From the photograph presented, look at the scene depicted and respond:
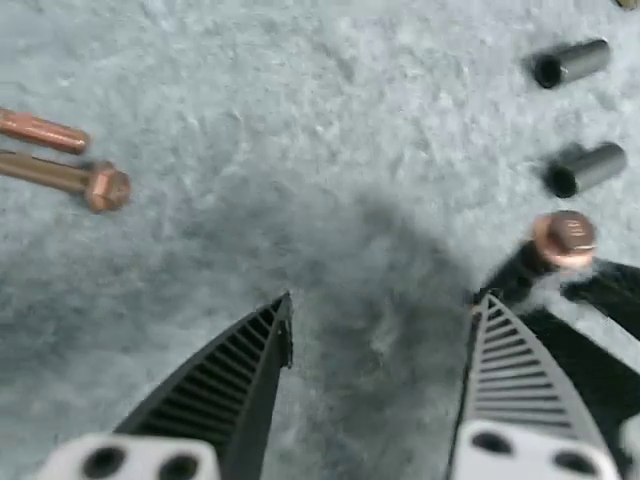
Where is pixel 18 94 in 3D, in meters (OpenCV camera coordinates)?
(-0.120, -0.057, 0.179)

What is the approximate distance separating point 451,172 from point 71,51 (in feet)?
0.569

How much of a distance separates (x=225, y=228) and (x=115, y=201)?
1.66 inches

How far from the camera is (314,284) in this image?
18.9 centimetres

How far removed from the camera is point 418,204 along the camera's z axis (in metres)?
0.207

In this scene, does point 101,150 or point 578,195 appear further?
point 578,195

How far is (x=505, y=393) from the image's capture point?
8.7 cm

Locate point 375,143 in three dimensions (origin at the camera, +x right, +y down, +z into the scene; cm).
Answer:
(2.5, -4.4, 20.9)

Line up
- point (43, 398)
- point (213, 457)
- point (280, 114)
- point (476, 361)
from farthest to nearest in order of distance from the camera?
point (280, 114), point (43, 398), point (476, 361), point (213, 457)

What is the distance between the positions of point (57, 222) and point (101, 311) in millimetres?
38

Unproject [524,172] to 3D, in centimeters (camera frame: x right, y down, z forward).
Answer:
(10.0, -3.3, 22.3)

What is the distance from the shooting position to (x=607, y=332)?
0.214 meters

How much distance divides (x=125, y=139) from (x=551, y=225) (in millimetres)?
162

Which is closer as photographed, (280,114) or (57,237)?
(57,237)

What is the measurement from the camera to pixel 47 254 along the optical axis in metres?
0.170

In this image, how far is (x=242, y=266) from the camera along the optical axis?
0.605 feet

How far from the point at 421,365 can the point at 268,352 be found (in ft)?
0.343

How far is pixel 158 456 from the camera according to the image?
0.072 m

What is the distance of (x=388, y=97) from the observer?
21.5cm

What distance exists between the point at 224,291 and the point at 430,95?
0.135 m

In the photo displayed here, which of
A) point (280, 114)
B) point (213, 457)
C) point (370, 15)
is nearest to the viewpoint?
point (213, 457)

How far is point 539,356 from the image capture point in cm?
9.6

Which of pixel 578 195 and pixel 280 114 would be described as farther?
pixel 578 195
